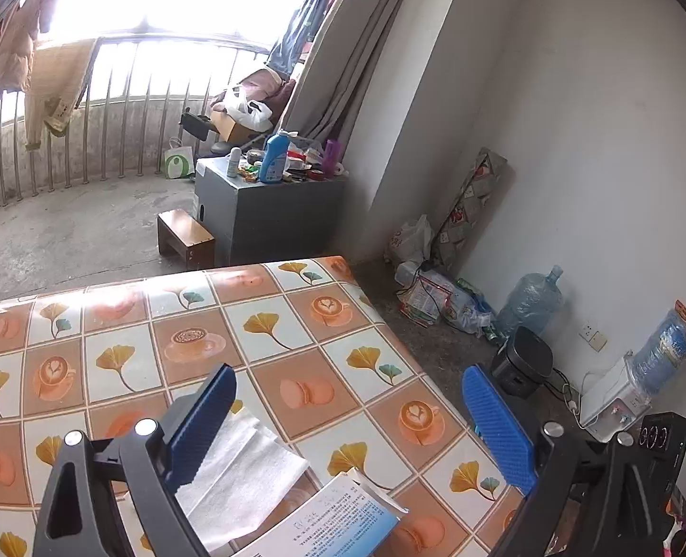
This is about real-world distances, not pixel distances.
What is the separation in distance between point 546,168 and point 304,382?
1550 mm

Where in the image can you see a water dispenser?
(617, 397)

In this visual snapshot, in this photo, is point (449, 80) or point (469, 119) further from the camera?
point (469, 119)

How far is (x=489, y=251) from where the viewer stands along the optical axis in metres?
1.51

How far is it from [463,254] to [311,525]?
66.30 inches

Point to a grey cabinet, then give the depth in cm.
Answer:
(270,207), 100.7 cm

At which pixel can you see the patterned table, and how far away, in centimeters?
[298,331], 37.2 centimeters

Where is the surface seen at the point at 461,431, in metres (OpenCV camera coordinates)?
(0.146, 0.188, 0.305)

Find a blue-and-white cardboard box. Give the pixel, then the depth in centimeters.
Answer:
(313, 535), 15.5 centimeters

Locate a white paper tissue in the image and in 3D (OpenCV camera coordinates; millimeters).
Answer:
(237, 483), at (-94, 178, 198)

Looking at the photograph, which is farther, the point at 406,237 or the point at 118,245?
the point at 406,237

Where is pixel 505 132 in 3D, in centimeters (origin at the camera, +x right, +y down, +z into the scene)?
(88.0, -80.6, 127.9)

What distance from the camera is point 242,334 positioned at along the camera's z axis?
1.111 feet

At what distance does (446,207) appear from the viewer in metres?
1.61

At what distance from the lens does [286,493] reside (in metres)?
0.20

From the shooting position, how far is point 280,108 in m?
1.28

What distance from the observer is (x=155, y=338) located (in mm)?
287

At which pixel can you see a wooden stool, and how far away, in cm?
[187, 238], 94.6 cm

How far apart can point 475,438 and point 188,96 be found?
7.564 ft

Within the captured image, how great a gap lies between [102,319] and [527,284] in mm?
1498

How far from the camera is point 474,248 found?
157.8 centimetres

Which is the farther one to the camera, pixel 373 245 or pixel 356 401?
pixel 373 245

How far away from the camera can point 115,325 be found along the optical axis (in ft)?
0.90
